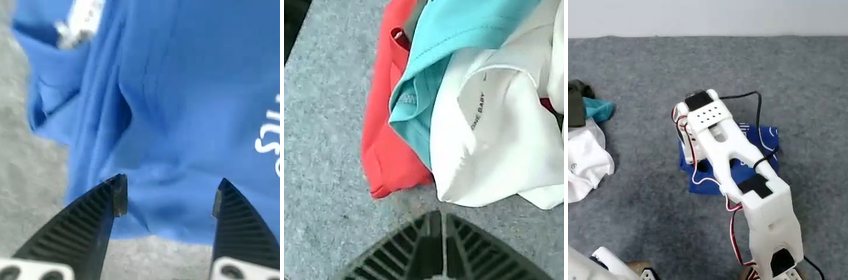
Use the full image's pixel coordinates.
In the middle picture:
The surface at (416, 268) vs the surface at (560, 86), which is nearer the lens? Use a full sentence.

Comparing the surface at (416, 268) with the surface at (560, 86), the nearer to the camera is the surface at (416, 268).

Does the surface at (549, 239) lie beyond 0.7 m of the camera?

No.

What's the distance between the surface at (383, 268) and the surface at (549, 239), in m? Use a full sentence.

The surface at (383, 268) and the surface at (549, 239) are 0.199 m apart.

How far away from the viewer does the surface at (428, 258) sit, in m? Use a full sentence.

The estimated depth of the surface at (428, 258) from the camera is 0.119 m.

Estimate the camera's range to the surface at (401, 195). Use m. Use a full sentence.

From the lens, the surface at (401, 195) is about 0.350 m away.

